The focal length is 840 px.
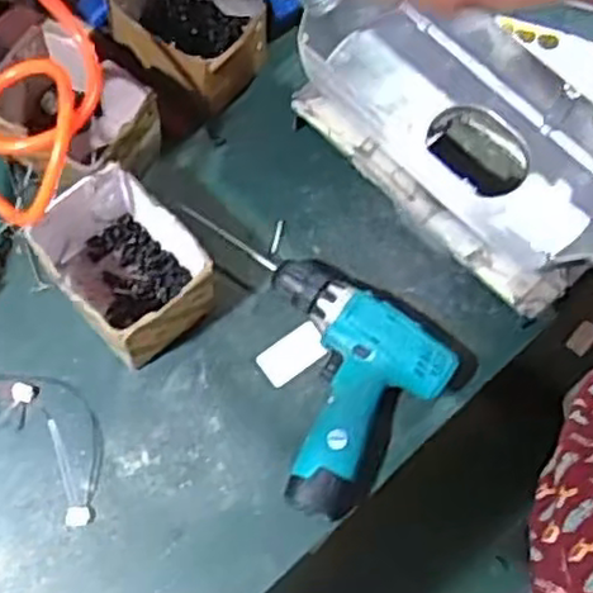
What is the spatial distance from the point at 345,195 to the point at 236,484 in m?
0.315

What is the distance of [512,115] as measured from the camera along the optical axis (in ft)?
2.721

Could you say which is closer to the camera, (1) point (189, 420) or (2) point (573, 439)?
(2) point (573, 439)

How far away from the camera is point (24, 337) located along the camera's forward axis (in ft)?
2.616

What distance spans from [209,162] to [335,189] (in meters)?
0.132

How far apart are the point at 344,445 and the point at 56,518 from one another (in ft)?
0.871

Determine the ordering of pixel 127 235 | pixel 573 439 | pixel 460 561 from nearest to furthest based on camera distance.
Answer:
pixel 573 439, pixel 127 235, pixel 460 561

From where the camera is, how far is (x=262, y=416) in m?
0.778

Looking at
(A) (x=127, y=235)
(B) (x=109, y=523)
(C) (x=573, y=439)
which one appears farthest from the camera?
(A) (x=127, y=235)

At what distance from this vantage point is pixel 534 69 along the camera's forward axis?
0.790 m

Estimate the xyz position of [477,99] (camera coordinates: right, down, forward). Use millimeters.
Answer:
(174, -190, 836)

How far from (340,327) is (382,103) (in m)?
0.230

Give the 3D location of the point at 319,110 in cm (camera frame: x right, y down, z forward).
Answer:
(2.2, -17.9, 82.7)

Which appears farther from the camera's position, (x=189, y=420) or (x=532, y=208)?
(x=532, y=208)

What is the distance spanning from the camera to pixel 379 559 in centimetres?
132.5

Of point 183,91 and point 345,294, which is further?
point 183,91

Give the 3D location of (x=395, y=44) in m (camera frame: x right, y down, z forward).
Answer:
(0.097, -0.247, 0.846)

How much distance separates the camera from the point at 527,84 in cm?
80.3

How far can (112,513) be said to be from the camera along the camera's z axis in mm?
745

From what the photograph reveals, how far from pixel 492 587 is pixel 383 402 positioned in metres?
0.722

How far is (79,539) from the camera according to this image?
0.734m

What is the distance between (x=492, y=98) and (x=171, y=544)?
0.518m

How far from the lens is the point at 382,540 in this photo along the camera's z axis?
1331mm
